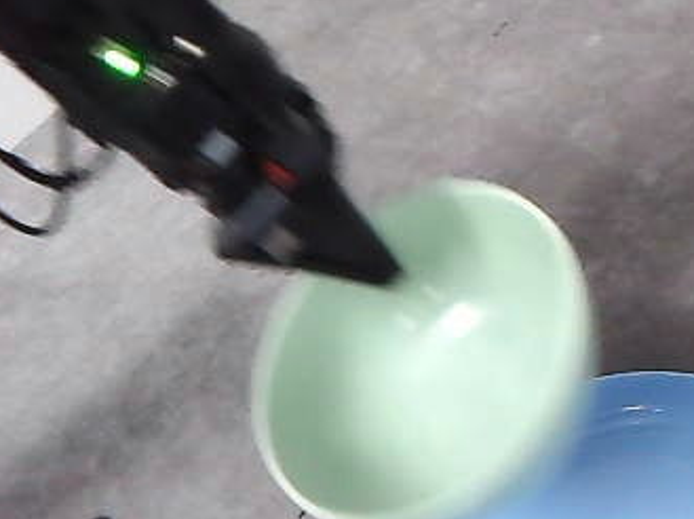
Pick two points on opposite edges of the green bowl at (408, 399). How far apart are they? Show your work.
Real size ~ 14.2 cm
Edges: (281, 487), (568, 248)
Apparent size = sqrt((568 - 281)**2 + (487 - 248)**2) = 373 px
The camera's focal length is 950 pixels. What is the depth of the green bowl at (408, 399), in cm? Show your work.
Depth = focal length * real size / apparent size = 950 * 14.2 / 373 = 36.2 cm
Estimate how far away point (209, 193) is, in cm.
33.5
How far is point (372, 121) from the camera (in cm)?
64.8
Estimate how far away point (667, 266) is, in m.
0.49
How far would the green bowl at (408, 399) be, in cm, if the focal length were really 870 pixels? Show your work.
Depth = focal length * real size / apparent size = 870 * 14.2 / 373 = 33.1 cm
